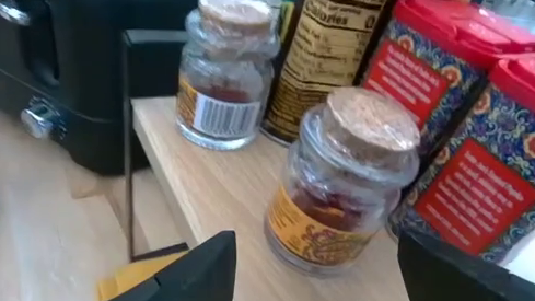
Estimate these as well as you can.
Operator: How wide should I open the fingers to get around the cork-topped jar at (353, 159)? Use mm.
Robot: Roughly 36 millimetres
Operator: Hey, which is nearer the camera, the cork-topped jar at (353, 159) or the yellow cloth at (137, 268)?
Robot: The cork-topped jar
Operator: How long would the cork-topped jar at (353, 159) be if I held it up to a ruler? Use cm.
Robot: Roughly 6.5 centimetres
